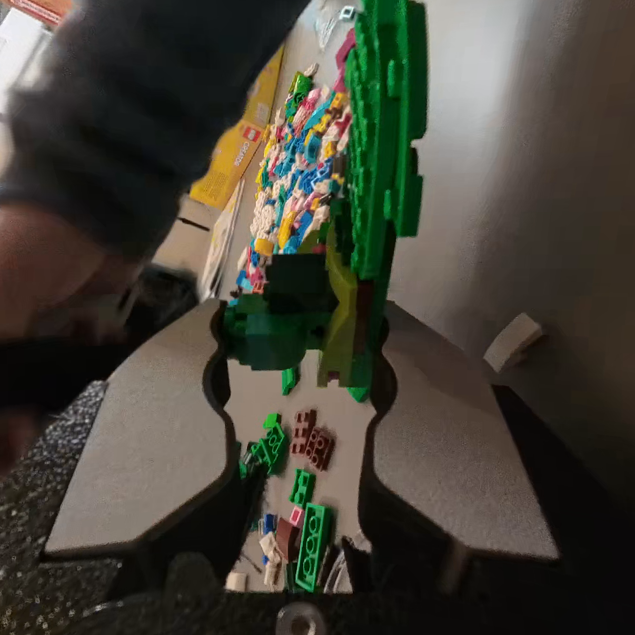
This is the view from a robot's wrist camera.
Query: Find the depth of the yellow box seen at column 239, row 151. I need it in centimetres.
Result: 61.3 centimetres
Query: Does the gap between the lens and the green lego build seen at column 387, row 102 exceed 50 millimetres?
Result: yes
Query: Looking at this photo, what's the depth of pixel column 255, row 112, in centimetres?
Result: 58.1 centimetres
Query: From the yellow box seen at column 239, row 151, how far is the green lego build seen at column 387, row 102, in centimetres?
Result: 58.1 centimetres
